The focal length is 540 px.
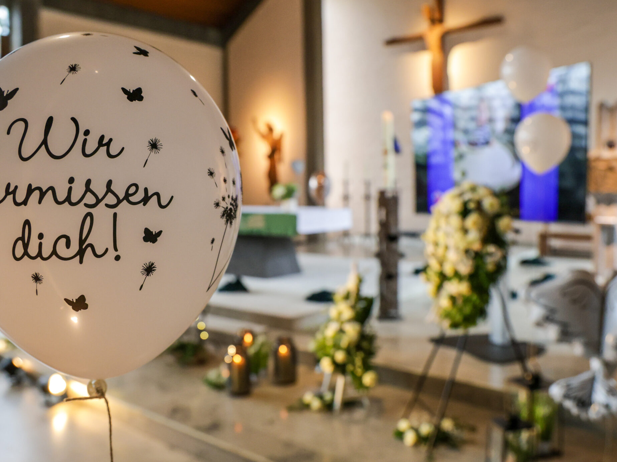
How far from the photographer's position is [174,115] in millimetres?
838

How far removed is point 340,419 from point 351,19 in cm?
774

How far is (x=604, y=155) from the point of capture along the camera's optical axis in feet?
12.7

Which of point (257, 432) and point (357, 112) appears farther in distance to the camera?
point (357, 112)

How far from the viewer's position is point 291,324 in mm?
3570

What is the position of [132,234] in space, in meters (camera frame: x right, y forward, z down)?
(-0.26, 0.79, 0.01)

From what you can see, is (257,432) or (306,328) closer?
(257,432)

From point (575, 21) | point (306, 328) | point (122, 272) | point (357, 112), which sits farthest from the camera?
point (357, 112)

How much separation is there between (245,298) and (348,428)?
2.03 m

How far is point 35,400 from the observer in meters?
2.80

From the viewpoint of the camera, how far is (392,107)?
8.38 meters

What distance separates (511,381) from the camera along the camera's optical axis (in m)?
2.45

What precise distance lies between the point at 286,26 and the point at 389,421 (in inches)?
302

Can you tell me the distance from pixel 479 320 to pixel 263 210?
2.56 metres

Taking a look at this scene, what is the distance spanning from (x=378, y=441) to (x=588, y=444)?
83 centimetres

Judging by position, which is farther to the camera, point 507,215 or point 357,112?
point 357,112

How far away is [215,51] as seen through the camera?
9.77 meters

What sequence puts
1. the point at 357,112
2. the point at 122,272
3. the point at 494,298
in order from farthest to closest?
the point at 357,112 → the point at 494,298 → the point at 122,272

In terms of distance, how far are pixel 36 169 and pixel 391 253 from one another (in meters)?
3.06

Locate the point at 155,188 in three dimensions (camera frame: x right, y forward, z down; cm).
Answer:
(-23, 80, -6)

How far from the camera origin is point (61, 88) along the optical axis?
782mm

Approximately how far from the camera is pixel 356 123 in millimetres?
8834

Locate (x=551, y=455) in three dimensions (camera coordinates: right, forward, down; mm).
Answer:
(912, 2053, 845)
